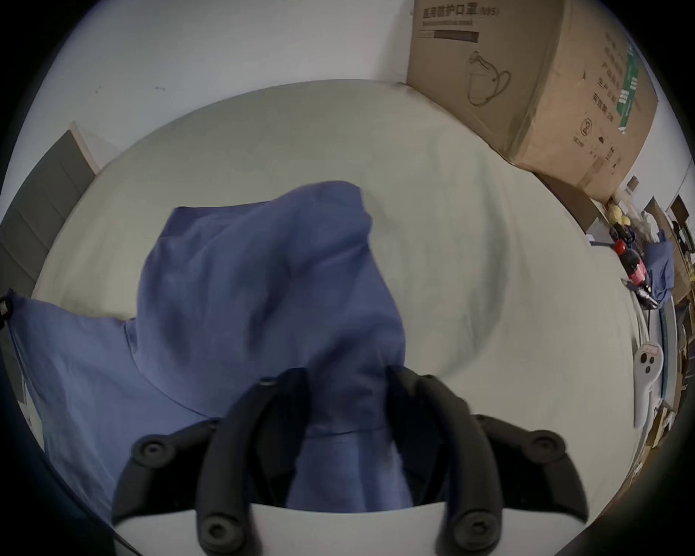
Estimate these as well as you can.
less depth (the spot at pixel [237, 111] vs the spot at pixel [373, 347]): the spot at pixel [373, 347]
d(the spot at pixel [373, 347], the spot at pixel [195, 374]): 11.1 cm
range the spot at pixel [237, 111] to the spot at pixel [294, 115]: 20.1 cm
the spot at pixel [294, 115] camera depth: 28.2 cm
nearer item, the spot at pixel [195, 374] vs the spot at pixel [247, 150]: the spot at pixel [195, 374]
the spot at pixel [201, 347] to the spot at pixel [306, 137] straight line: 26.1 cm
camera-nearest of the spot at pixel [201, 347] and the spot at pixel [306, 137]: the spot at pixel [201, 347]
